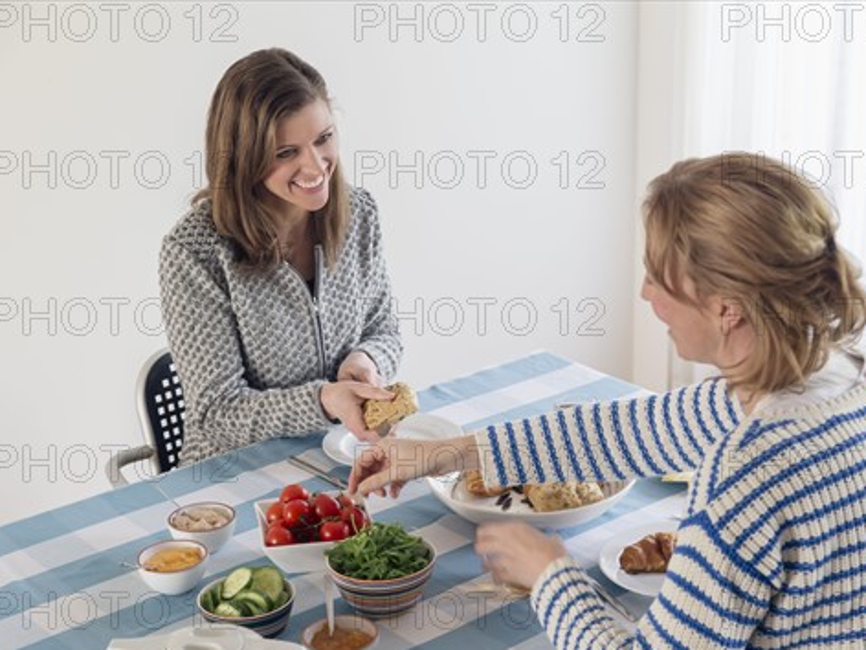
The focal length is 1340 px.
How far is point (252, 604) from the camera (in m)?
1.624
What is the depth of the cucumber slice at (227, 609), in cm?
162.4
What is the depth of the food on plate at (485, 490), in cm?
194.5
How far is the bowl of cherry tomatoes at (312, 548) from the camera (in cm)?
179.3
